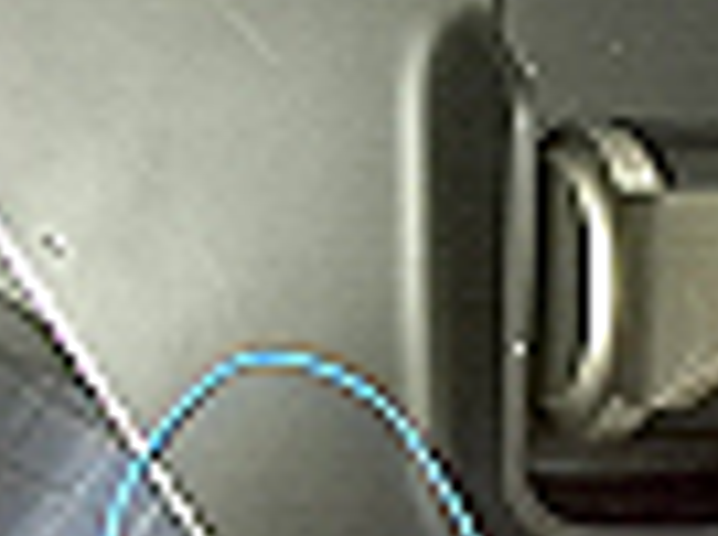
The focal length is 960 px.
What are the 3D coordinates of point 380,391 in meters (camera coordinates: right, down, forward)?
(0.009, 0.050, 0.387)

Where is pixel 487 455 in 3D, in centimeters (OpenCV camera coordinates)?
(5.2, 7.6, 38.4)

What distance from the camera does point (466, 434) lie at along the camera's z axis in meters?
0.386

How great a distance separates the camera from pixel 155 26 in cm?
39.5

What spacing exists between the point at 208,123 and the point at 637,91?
8.46 inches

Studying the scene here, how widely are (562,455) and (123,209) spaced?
0.727 ft

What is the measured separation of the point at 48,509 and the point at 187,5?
41.6 cm

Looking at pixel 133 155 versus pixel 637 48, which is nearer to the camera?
pixel 133 155

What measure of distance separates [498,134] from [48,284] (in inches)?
7.26

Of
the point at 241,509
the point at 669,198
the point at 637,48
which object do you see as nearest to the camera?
the point at 669,198

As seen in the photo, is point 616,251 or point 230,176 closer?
point 616,251

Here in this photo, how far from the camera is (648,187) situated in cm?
33.0

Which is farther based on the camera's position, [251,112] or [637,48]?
[637,48]

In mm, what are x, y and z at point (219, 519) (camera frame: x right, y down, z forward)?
(-53, 97, 371)

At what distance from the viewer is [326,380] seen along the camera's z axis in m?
0.384

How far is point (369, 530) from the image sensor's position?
1.251 ft

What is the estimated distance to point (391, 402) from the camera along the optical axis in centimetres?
38.8

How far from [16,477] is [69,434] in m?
0.045

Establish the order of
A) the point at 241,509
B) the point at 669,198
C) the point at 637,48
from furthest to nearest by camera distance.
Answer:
the point at 637,48 → the point at 241,509 → the point at 669,198

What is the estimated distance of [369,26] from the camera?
41.0 centimetres

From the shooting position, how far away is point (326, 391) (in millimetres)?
383

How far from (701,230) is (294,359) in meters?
0.165

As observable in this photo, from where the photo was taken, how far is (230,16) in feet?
1.317
